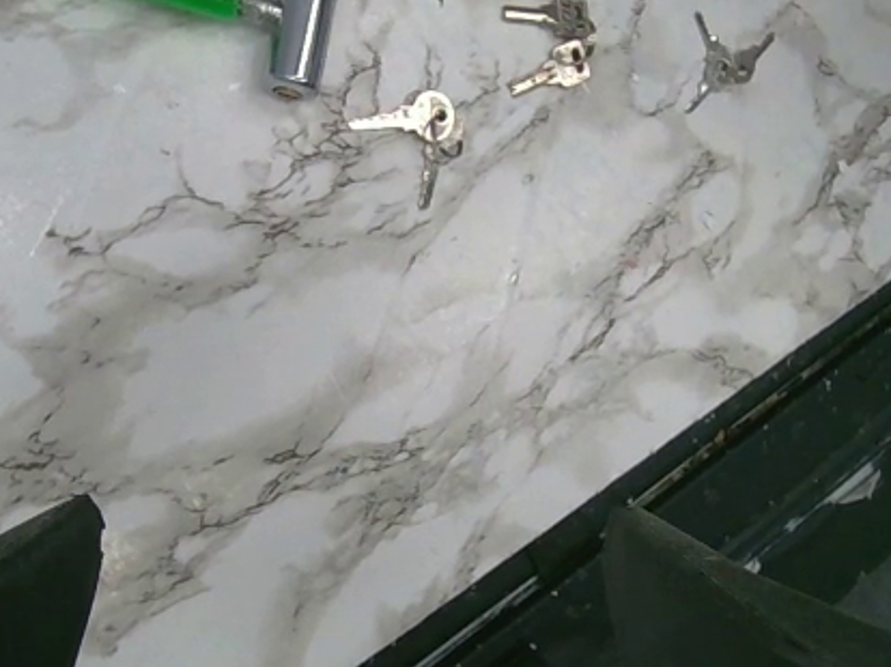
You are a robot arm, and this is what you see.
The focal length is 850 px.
Input: Align with the small metal key @ column 564, row 69: left or right?
Output: right
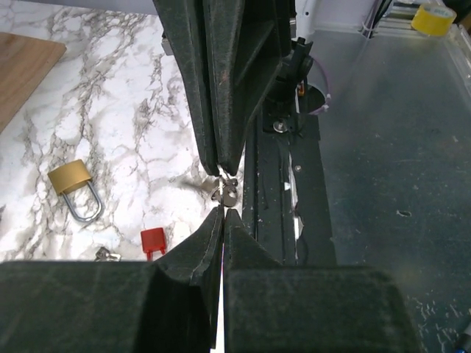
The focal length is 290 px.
Input: Align with the red lock: left or right?
Output: left
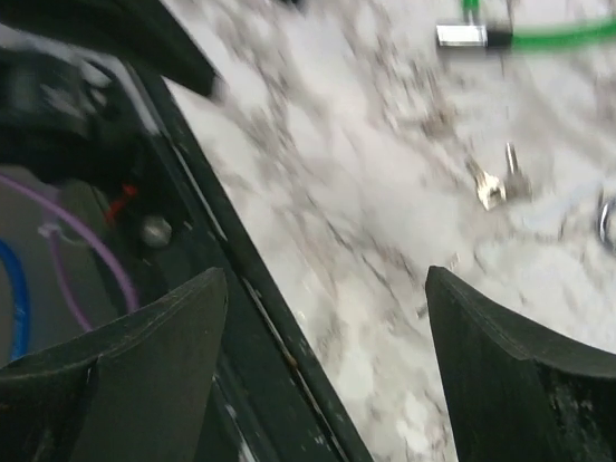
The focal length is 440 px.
Input: Align with the key @ column 490, row 186: left or right?
Output: right
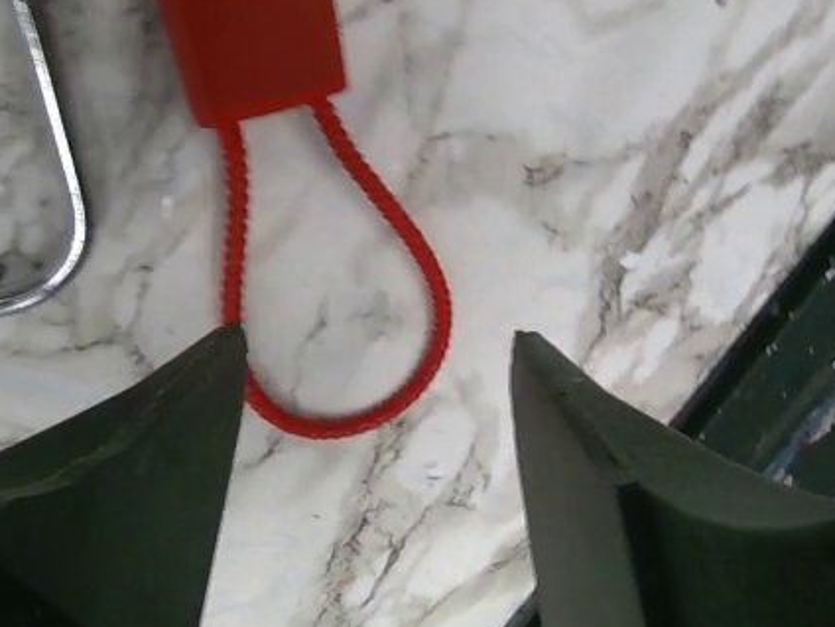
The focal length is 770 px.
Input: Align with the red tag @ column 245, row 6: left or right?
Output: left
